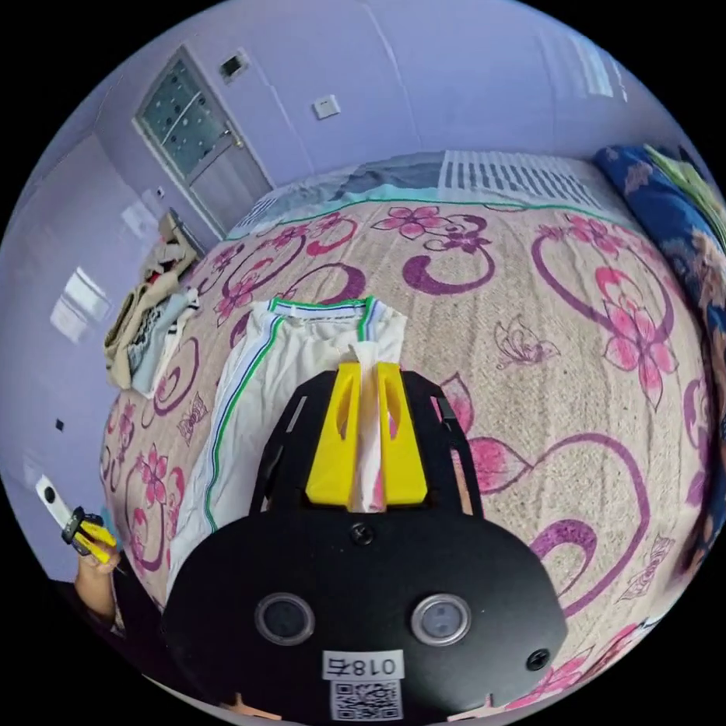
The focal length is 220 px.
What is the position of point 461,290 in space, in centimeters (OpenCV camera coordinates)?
(10.9, -8.0, 22.0)

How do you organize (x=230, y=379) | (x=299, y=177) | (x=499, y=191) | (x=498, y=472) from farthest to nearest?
(x=299, y=177)
(x=499, y=191)
(x=230, y=379)
(x=498, y=472)

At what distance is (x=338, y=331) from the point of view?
0.239 m

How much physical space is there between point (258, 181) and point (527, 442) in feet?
5.002

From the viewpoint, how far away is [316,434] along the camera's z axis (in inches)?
3.04

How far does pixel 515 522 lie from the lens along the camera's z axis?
0.105 meters

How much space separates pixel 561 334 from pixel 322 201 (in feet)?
2.229

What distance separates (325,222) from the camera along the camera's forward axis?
1.412 feet

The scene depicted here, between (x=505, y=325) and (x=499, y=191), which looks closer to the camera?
(x=505, y=325)

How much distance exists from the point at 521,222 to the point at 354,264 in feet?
0.929

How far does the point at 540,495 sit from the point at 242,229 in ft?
3.384

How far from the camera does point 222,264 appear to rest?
554 millimetres

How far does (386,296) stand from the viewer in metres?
0.252

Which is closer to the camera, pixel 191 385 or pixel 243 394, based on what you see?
pixel 243 394

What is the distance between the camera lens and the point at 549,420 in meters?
0.132

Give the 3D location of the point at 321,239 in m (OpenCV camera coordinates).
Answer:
(-0.080, -0.238, 0.382)

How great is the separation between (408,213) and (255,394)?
39.0 cm

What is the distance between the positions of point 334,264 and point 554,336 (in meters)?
0.302

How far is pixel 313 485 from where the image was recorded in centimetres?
6.1

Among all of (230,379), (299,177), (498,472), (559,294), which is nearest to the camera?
(498,472)

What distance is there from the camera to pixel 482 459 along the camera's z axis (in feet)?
0.461

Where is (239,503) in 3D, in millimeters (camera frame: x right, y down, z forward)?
(-126, 141, 174)

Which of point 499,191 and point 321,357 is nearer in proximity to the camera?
point 321,357
